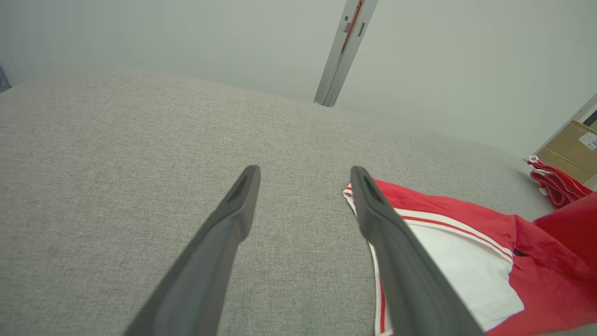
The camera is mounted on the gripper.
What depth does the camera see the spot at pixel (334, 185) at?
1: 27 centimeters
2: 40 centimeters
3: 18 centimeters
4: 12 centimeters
1
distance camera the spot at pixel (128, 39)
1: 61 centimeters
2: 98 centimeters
1
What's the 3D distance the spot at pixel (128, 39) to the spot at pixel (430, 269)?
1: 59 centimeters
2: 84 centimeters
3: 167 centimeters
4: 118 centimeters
2
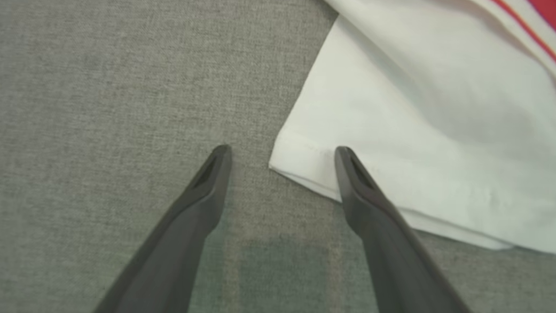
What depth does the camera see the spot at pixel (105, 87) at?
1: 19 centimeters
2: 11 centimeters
2
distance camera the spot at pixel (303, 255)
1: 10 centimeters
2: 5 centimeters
1
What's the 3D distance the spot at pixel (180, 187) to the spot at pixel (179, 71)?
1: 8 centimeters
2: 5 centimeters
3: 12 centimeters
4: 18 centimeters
2
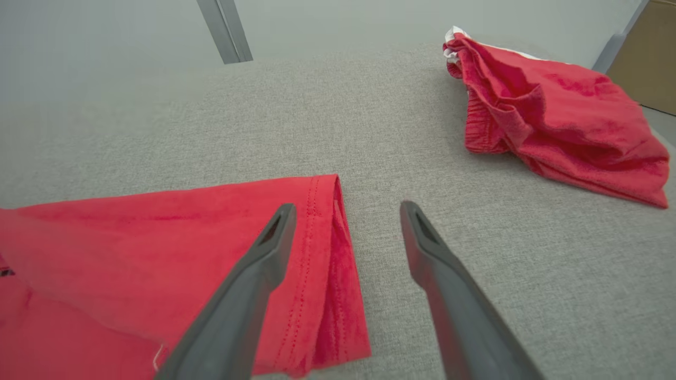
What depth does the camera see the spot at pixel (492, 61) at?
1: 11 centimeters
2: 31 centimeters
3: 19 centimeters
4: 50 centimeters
3
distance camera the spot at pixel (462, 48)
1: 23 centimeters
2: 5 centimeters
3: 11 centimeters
1
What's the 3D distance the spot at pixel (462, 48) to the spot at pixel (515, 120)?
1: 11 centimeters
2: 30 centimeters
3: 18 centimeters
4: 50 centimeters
1
